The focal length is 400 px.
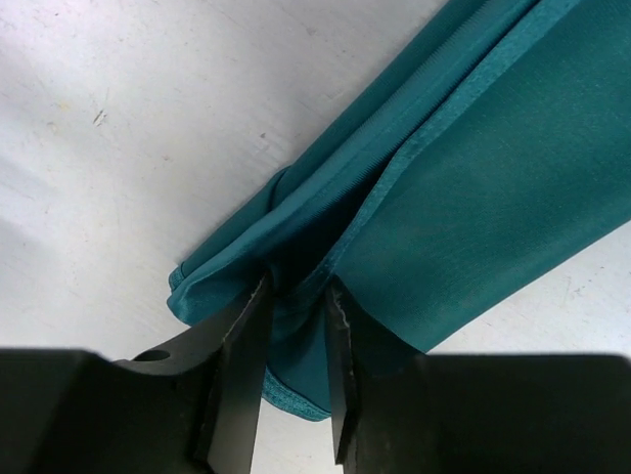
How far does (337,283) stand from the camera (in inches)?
5.23

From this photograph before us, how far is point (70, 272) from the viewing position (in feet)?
0.559

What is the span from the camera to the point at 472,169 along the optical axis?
122 mm

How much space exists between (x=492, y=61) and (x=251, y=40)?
68 mm

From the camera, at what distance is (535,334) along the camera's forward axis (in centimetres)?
15.0

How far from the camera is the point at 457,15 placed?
0.347 feet

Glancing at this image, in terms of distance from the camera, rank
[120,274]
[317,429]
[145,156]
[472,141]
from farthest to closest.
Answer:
[317,429]
[120,274]
[145,156]
[472,141]

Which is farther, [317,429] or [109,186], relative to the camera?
[317,429]

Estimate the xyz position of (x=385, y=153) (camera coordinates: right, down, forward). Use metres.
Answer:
(0.020, -0.024, 0.117)

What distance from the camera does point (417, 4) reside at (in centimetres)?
10.9

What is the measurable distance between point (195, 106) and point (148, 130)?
0.78 inches

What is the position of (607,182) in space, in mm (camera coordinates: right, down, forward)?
(87, -16, 118)

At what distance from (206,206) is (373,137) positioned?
6.7 cm

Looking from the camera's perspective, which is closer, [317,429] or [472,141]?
[472,141]

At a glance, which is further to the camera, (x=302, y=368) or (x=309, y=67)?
(x=302, y=368)

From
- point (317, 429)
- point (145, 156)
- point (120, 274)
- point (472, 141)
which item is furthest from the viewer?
point (317, 429)

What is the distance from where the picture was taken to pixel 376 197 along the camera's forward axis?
125 millimetres

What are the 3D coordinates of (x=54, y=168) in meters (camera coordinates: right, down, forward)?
(-0.097, -0.026, 0.148)

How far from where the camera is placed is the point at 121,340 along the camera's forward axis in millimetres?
184

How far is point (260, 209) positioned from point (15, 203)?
10.2 cm

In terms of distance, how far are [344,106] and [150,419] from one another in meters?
0.102

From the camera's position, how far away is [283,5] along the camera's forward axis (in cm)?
11.4
